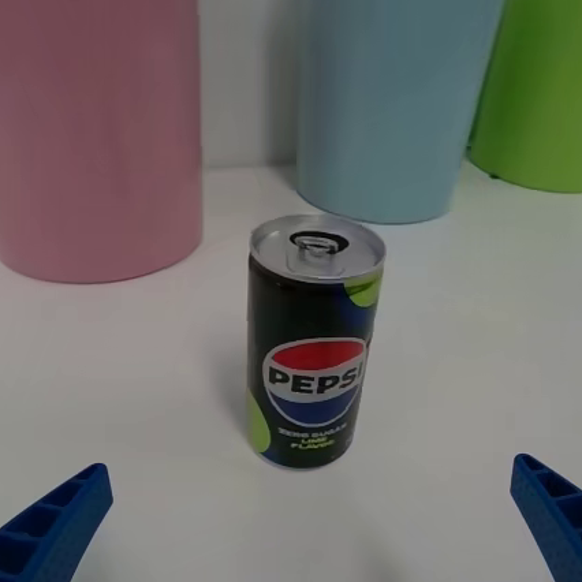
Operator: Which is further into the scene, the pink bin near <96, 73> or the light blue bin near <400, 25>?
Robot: light blue bin
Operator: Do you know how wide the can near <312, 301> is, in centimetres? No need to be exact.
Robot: 5
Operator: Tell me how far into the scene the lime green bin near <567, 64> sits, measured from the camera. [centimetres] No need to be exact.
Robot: 49
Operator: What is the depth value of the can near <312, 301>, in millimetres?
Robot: 189
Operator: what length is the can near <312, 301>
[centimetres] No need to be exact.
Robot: 11
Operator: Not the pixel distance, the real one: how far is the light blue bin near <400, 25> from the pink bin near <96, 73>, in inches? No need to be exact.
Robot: 8
